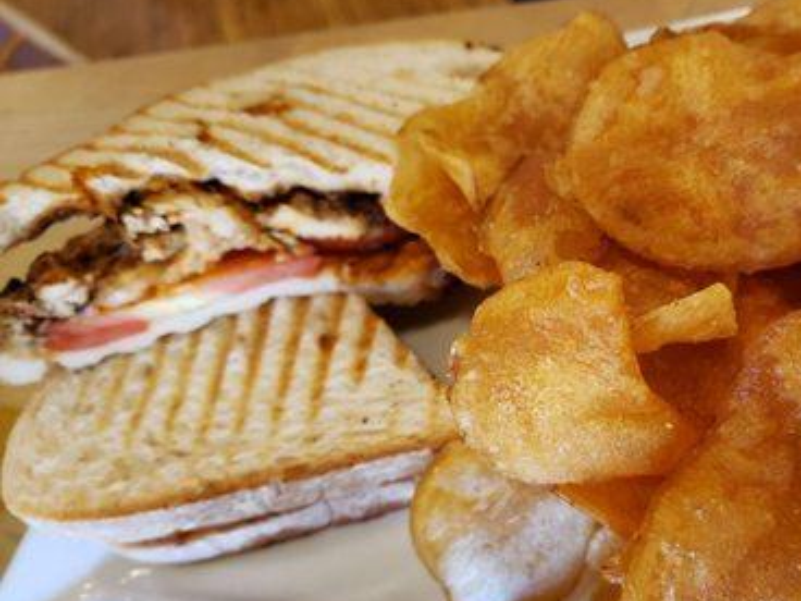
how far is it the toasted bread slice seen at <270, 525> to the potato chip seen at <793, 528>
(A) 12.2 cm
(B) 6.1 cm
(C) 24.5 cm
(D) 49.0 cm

A

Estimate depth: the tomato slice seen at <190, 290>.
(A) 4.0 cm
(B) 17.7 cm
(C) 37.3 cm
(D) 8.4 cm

C

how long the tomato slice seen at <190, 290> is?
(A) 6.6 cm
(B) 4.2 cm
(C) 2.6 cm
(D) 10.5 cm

A

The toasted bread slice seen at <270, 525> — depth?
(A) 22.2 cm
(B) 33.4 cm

B

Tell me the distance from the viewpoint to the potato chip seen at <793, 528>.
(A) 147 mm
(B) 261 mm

B

